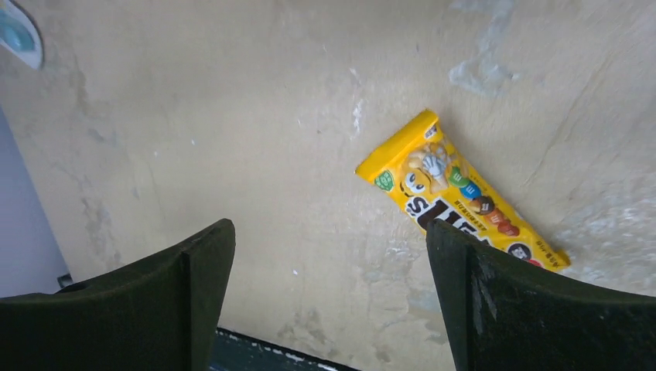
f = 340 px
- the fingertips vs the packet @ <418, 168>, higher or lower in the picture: lower
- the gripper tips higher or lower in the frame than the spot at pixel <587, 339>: higher
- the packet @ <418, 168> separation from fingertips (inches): 3.2
